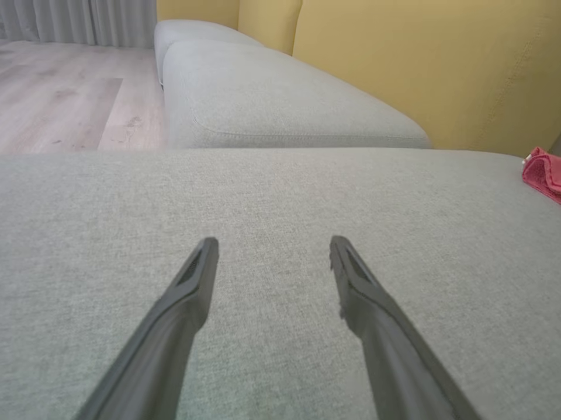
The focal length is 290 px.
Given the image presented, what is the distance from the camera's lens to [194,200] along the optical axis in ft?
0.710

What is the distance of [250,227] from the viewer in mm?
197

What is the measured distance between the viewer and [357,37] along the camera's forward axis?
97.4 cm

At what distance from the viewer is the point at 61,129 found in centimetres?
115.2

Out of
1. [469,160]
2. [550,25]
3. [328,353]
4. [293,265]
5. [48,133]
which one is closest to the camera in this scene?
[328,353]

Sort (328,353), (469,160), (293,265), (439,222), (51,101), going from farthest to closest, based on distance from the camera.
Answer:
(51,101)
(469,160)
(439,222)
(293,265)
(328,353)

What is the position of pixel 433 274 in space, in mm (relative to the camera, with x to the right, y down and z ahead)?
(100, 42, 185)

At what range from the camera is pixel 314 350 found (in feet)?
0.432

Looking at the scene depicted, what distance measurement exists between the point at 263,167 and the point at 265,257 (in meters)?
0.133

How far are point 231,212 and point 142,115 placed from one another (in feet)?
4.678

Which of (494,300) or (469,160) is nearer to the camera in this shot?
(494,300)

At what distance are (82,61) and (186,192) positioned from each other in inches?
105.73

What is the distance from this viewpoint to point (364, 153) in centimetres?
37.4

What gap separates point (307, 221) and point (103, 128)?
1323 mm

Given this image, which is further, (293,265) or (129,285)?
(293,265)

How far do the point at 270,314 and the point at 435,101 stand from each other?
2.451 feet

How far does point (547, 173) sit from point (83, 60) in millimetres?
2831

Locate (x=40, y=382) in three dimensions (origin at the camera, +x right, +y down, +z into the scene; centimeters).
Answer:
(-9.4, 6.8, 10.3)

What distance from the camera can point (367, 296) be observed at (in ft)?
0.251

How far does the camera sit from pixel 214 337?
0.129m

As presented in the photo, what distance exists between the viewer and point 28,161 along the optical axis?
0.248 m

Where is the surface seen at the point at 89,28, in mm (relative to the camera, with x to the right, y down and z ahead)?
(-1875, -1797, 2749)

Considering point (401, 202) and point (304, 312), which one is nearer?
point (304, 312)
